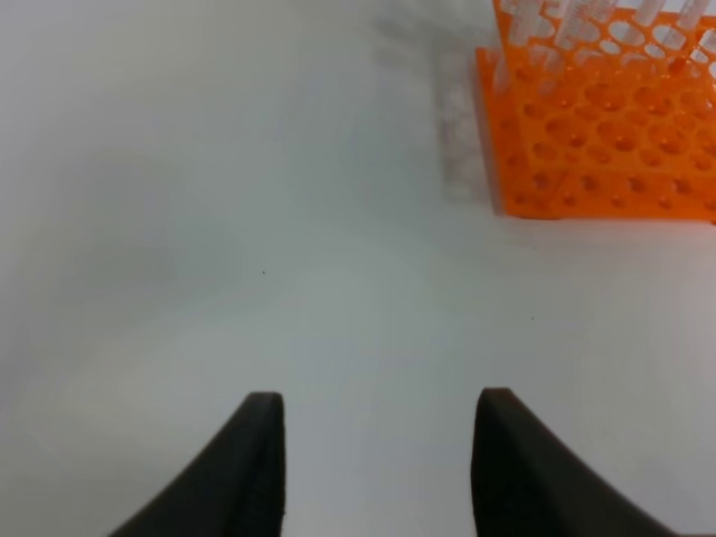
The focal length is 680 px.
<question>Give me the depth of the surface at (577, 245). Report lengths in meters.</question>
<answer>0.473 m</answer>
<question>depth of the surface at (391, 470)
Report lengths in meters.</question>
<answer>0.367 m</answer>
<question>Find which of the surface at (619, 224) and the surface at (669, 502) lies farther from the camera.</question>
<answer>The surface at (619, 224)</answer>
